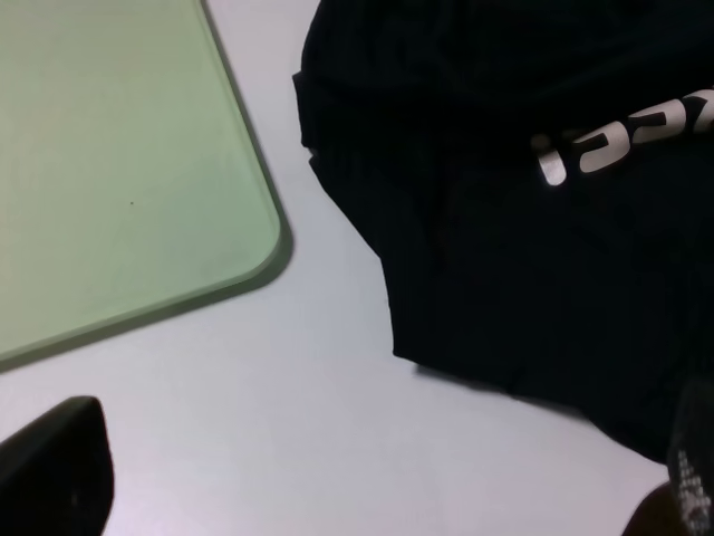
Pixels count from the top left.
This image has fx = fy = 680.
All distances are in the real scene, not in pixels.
What's the length of the vector from pixel (x=349, y=494) to pixel (x=455, y=381)?
=> 8 cm
What depth would a depth sensor at the camera report for pixel (x=571, y=449)?
=> 35 cm
How far into the scene is pixel (x=671, y=160), counting from the camera?
=> 44 cm
For this image, is the camera closer to pixel (x=204, y=47) or not, when compared with pixel (x=514, y=456)? Yes or no?
=> no
Estimate depth: pixel (x=349, y=494).
=> 34 cm
Find the distance between pixel (x=425, y=469) and the camera.
=> 35 cm
